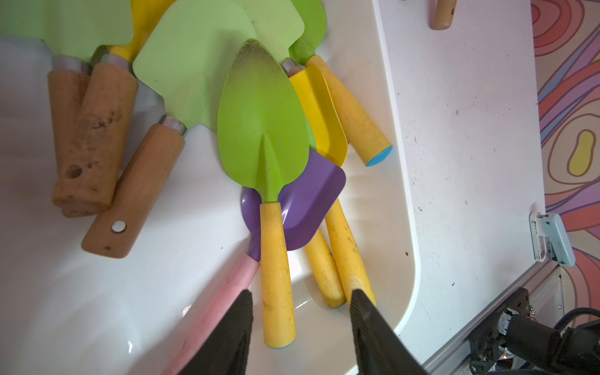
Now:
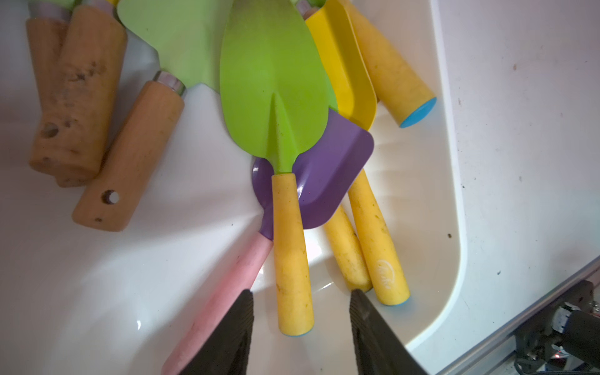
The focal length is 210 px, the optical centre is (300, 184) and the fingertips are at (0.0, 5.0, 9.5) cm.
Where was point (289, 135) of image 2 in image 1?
[275, 169]
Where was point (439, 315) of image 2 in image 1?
[398, 325]
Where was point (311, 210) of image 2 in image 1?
[294, 234]
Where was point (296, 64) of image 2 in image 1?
[282, 112]
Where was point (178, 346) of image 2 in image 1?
[168, 366]
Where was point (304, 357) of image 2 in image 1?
[286, 369]
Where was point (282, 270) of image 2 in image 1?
[268, 288]
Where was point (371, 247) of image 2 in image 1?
[344, 265]
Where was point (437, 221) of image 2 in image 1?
[396, 241]
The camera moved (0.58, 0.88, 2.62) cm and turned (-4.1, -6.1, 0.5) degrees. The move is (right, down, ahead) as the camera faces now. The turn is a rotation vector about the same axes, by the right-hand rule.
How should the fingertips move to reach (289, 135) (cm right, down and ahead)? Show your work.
In image 1: (275, 169)
Lens distortion: small, but non-square pixels can throw off triangulation
Estimated depth ≈ 14.4 cm
Right of the camera ≈ -0.8 cm
Down from the camera ≈ -3.2 cm
From the fingertips = (right, down, depth) − fingertips = (-0.8, -3.2, 14.4) − (0.0, 5.0, 9.5) = (-0.8, -8.2, 4.9) cm
Between the fingers? no
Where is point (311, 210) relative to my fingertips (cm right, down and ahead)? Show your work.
In image 1: (294, 234)
Lens distortion: small
Without the rotation = (294, 234) rotated by (4.1, 6.1, -0.5) degrees = (317, 218)
Parallax in y = 218 − 210 = 8 px, too small to triangulate
Estimated depth ≈ 15.4 cm
Right of the camera = (x − centre x) × depth / focal length = (311 − 300) × 15.4 / 210 = 0.8 cm
Down from the camera = (y − centre y) × depth / focal length = (210 − 184) × 15.4 / 210 = 1.9 cm
From the fingertips = (right, down, depth) − fingertips = (0.8, 1.9, 15.4) − (0.0, 5.0, 9.5) = (0.8, -3.1, 5.9) cm
Between the fingers? no
